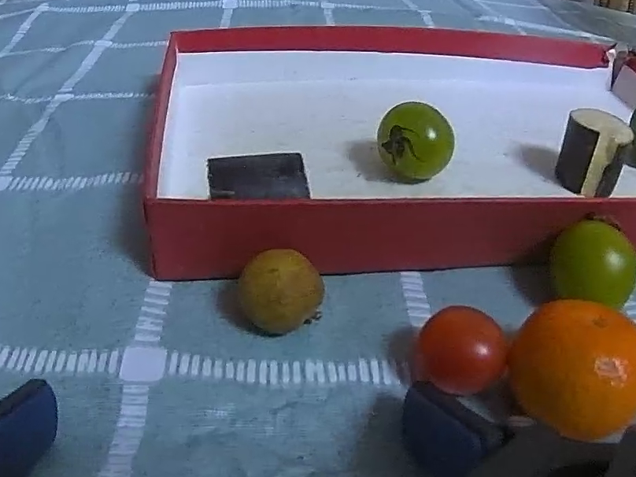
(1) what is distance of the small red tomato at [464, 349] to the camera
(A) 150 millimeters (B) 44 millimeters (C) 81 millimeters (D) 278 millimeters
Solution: (A) 150 millimeters
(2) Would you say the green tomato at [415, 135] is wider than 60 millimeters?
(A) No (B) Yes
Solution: (A) No
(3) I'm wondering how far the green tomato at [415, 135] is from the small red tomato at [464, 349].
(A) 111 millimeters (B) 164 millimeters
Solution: (A) 111 millimeters
